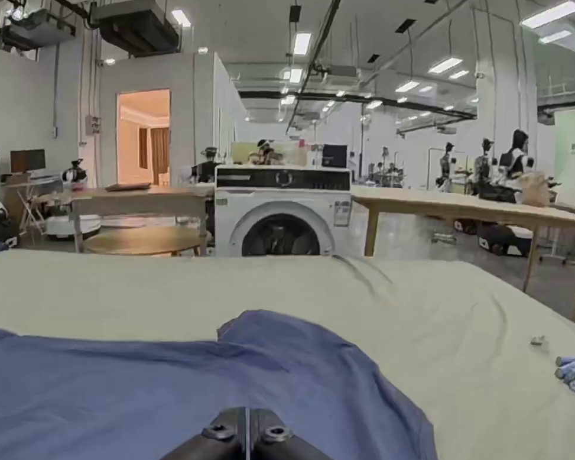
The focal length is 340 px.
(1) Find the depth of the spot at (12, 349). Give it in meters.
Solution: 0.37 m
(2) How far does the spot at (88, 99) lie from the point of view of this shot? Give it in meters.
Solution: 5.36 m
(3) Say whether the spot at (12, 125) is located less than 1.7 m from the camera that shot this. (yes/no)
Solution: no
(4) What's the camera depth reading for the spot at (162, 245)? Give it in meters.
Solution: 1.72 m
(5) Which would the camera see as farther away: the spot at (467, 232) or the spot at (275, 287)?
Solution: the spot at (467, 232)
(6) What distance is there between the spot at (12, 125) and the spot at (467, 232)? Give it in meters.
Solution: 7.61 m
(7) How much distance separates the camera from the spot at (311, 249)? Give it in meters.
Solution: 1.53 m
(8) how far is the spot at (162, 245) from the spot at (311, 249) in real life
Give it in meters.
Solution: 0.80 m
